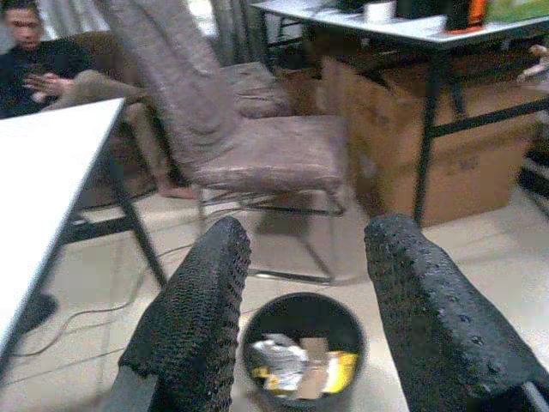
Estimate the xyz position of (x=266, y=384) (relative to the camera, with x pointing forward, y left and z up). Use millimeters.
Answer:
(762, 24, -387)

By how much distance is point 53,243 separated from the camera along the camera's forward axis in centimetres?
31.9

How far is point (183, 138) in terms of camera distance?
95.8cm

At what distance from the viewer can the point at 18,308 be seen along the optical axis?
25.2 cm

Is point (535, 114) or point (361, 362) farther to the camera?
point (535, 114)

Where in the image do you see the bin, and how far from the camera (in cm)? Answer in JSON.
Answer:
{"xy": [300, 348], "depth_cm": 78.8}

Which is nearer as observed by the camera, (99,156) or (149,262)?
(99,156)

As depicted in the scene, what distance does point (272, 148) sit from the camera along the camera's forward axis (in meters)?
1.015

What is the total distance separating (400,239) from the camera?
8.1cm

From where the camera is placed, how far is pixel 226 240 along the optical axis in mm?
83

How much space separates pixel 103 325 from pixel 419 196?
1.009m

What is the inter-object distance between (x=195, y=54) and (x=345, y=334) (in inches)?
35.64

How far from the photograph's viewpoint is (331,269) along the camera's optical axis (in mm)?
1158

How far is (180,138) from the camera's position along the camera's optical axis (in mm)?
955

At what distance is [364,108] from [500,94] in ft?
1.292

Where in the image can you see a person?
(51, 77)

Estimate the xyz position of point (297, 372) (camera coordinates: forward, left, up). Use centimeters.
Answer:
(75.6, -4.4, -35.7)

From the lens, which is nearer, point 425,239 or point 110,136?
point 425,239

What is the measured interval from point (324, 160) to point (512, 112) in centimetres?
48.7
